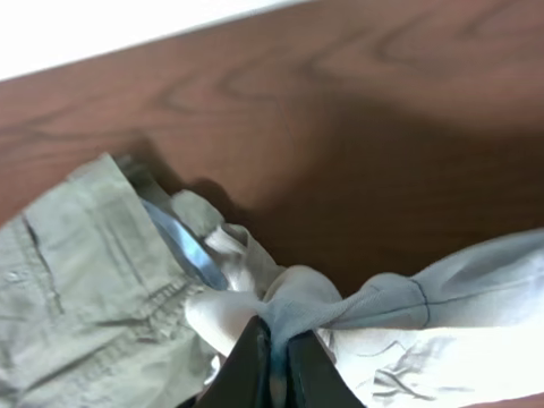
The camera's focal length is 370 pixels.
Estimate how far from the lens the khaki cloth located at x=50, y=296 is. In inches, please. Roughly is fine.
13 inches.
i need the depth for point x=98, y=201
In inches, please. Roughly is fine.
15 inches.
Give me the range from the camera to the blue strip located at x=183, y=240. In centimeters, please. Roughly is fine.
37 centimeters.
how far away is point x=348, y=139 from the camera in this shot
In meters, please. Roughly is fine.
0.44 meters.
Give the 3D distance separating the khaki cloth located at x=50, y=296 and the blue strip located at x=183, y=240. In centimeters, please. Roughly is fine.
13 centimeters.
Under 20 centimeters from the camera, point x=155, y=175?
No.
